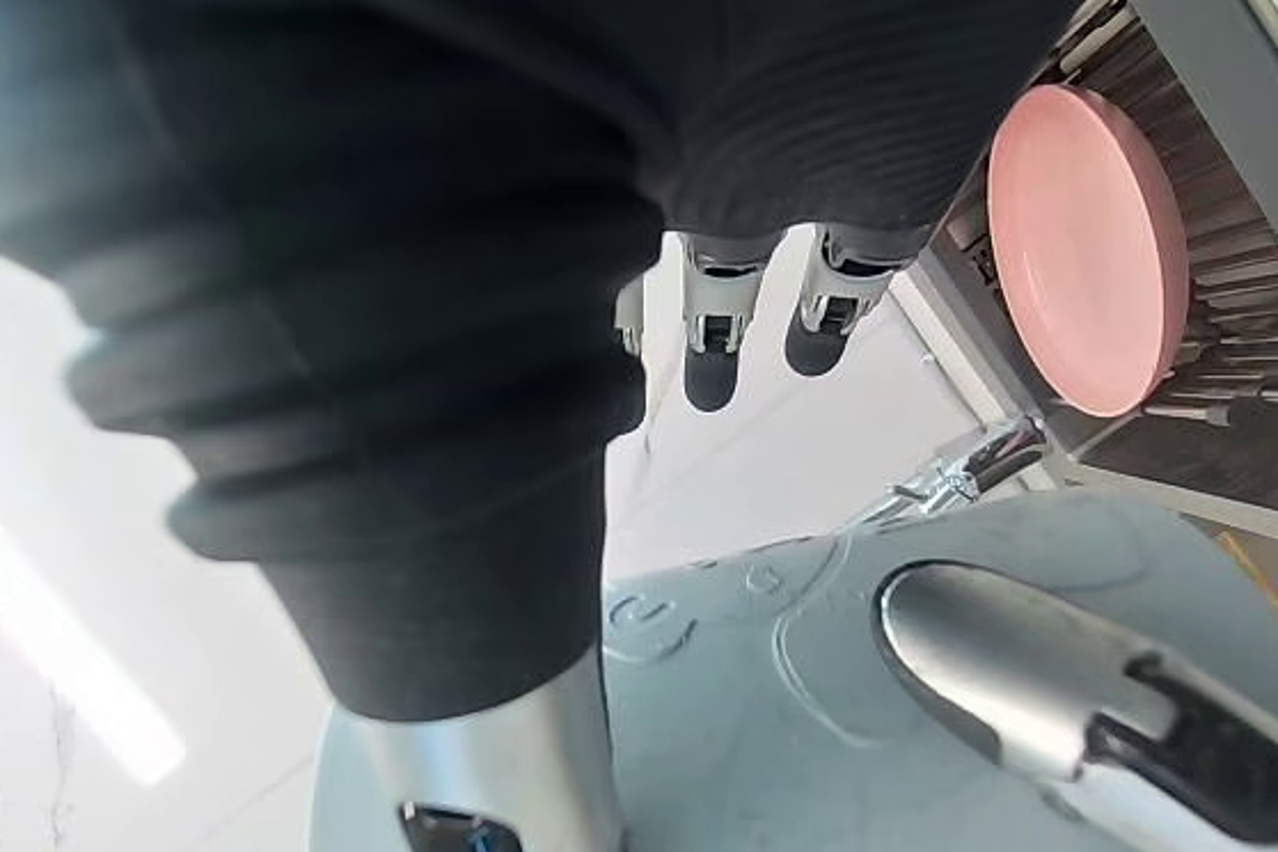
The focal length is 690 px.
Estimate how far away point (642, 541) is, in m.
0.711
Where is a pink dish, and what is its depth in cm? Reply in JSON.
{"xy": [1079, 198], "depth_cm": 39.7}
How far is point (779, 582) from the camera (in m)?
0.089
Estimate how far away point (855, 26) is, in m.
0.057
